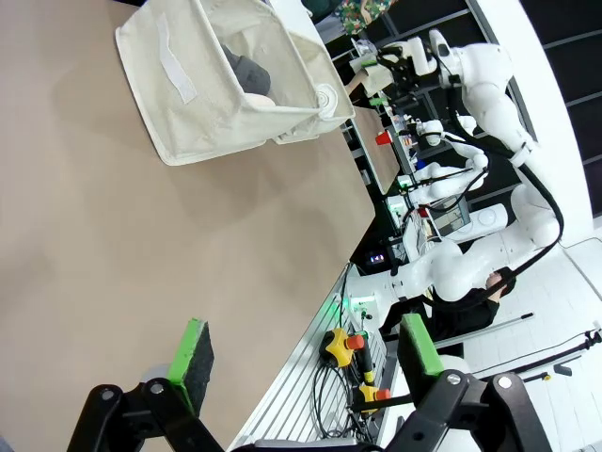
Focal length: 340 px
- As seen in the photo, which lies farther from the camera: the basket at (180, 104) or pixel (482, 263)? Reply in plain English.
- It would be pixel (482, 263).
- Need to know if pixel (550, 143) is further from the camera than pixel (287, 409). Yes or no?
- Yes
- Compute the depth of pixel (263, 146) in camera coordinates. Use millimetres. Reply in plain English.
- About 629mm from the camera.
